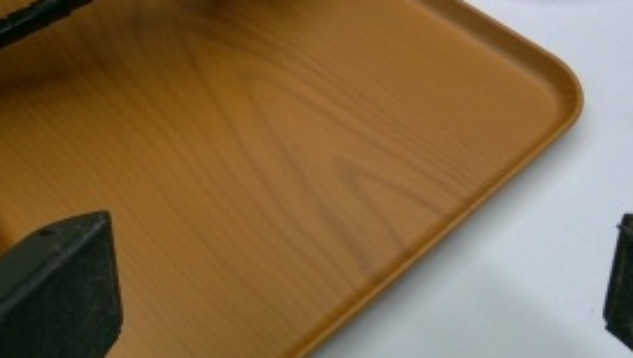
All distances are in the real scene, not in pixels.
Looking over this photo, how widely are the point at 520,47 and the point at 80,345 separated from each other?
10.23 inches

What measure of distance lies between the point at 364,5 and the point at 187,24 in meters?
0.106

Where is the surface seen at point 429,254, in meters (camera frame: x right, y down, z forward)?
(0.047, 0.032, 0.211)

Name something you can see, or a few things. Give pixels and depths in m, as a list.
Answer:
- tray (268, 152): 0.244 m

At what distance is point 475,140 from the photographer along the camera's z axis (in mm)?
243

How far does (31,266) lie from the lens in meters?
0.069

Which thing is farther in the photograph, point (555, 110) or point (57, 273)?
point (555, 110)

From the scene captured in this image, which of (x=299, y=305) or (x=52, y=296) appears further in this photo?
(x=299, y=305)

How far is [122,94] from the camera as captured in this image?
0.271 metres

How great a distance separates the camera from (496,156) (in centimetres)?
23.7

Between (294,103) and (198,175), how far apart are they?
0.203 feet

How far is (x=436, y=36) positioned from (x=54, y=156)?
212mm

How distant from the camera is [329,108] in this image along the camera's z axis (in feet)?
0.850

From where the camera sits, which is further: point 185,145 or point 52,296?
point 185,145

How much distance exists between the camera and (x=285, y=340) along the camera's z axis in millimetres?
191

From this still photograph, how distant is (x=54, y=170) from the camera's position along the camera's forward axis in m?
0.243

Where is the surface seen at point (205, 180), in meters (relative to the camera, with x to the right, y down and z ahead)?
(-0.051, 0.001, 0.236)

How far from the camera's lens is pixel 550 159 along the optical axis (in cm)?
23.8
